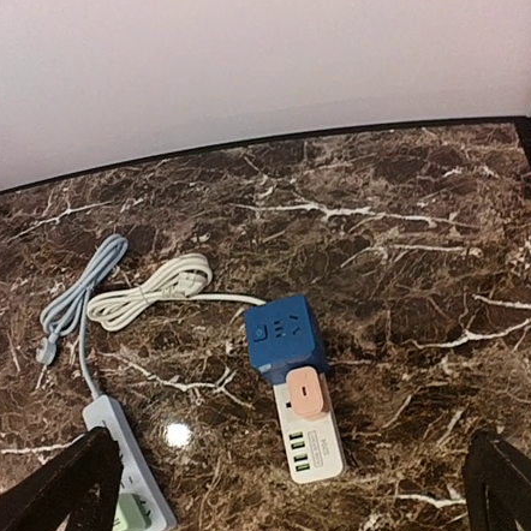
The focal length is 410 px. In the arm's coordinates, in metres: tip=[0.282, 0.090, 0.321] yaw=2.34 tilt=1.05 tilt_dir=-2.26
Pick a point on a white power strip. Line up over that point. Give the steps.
White power strip: at (312, 441)
Where the gripper would land: (363, 481)
Error right in the image ≈ -0.043 m
Error up in the image ≈ 0.039 m
Image right, in the arm's axes = (cos(yaw), sin(yaw)) = (cos(2.34), sin(2.34)) = (-0.696, 0.718)
Image up, in the arm's axes = (-sin(yaw), cos(yaw)) = (-0.718, -0.696)
Move = error right × image right + error up × image up = -0.043 × (-0.696, 0.718) + 0.039 × (-0.718, -0.696) = (0.002, -0.058) m
Goal = tip + move = (0.282, 0.090) + (0.002, -0.058) = (0.284, 0.032) m
Length of the move = √(0.002² + (-0.058)²) = 0.058 m
Lined up already (within 0.02 m)? 0.058 ≥ 0.02, so no
